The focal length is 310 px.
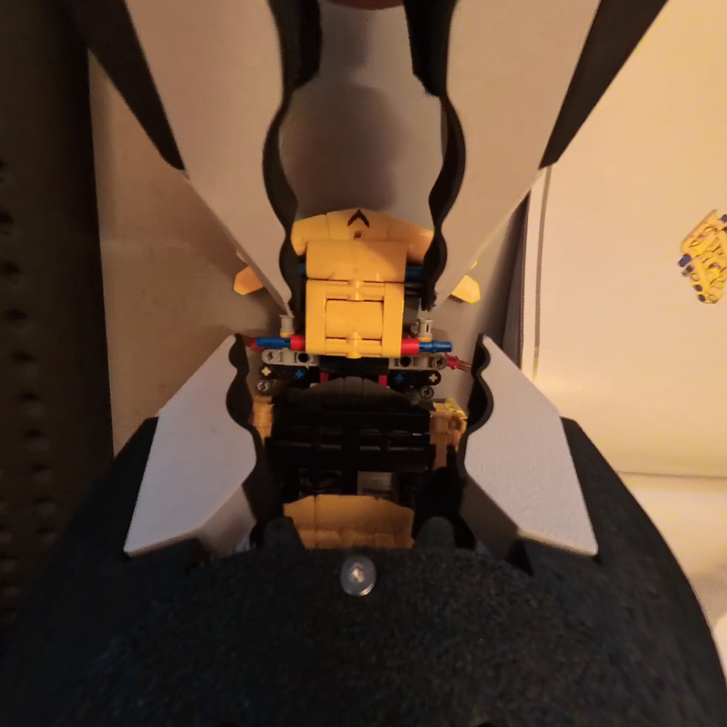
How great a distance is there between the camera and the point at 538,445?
77mm

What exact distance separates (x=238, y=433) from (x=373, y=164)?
5.33 inches

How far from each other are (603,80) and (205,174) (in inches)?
3.40

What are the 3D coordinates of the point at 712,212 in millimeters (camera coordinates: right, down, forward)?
(163, -71, 143)

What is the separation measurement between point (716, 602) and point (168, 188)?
16.38 inches

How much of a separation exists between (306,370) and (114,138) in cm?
14.1

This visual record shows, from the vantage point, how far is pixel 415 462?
14.2cm

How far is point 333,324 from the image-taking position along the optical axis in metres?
0.128

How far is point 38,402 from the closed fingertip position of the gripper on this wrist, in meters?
0.172

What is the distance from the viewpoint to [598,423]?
150mm

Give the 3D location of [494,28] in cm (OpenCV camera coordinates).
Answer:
(2.3, -5.9, 5.4)

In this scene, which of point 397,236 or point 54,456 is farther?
point 54,456

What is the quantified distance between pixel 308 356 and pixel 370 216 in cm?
6.7

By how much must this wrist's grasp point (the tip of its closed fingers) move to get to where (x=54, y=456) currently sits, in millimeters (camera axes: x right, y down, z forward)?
(-170, 67, 16)

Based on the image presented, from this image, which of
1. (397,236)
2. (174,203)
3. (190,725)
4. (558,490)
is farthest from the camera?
(174,203)

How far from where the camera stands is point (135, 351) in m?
0.172

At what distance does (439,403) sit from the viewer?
173mm

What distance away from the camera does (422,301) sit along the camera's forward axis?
126 millimetres

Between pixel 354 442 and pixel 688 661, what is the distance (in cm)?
10.9

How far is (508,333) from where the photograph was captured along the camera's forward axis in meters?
0.161

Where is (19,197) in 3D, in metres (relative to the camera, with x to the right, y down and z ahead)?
(-0.149, -0.072, 0.132)

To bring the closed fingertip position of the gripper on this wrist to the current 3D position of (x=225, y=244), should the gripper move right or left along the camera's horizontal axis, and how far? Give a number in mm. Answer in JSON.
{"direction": "left", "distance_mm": 70}

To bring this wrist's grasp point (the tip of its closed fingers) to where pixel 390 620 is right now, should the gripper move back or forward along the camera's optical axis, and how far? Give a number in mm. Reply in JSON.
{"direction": "back", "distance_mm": 108}

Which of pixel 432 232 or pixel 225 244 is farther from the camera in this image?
pixel 225 244

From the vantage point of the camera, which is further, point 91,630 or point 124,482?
point 124,482

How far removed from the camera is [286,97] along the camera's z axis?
0.061 meters

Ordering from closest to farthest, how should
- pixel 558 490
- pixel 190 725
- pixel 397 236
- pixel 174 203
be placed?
pixel 190 725
pixel 558 490
pixel 397 236
pixel 174 203
